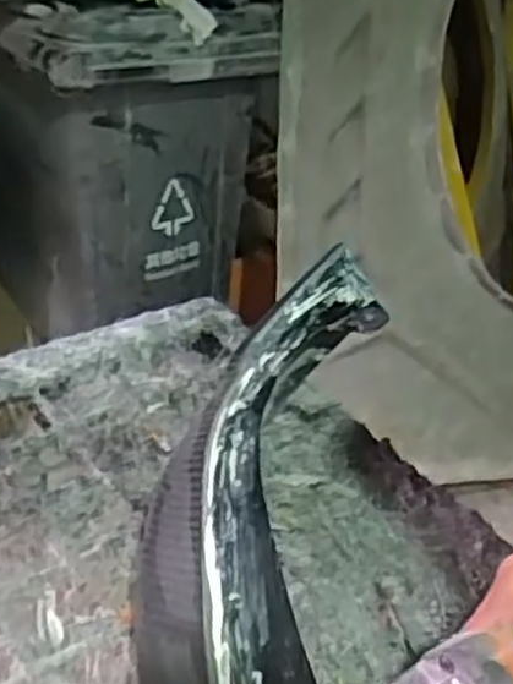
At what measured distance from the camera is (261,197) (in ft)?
7.179

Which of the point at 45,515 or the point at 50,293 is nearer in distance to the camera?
the point at 45,515

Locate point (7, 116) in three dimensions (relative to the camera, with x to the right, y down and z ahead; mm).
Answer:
(-442, -401, 1644)

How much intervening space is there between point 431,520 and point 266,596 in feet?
0.524

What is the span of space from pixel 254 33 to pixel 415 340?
0.640 m

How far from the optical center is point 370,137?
1.641 metres

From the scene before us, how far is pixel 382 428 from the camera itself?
173.6 cm

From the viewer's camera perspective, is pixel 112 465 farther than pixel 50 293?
No

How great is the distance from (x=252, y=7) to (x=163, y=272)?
52.6 centimetres

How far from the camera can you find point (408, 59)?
5.393 ft

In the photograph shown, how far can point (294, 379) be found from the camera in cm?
68.1

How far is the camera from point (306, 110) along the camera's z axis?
1.626 m

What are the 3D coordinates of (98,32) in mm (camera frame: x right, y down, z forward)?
(-240, -476, 1410)

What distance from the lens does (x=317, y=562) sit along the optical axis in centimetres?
53.7

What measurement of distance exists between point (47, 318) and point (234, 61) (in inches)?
25.51

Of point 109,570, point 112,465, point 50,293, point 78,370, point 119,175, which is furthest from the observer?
point 50,293

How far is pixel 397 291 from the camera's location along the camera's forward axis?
1.690 meters

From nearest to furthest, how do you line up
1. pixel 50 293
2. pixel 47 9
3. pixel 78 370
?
pixel 78 370 → pixel 47 9 → pixel 50 293

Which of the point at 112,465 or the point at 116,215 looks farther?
the point at 116,215

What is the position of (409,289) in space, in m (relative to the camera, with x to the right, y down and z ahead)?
(0.302, -0.102, 1.697)

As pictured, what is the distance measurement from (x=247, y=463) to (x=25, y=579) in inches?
5.75

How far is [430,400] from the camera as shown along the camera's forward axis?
1760mm

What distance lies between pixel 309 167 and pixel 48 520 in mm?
1174
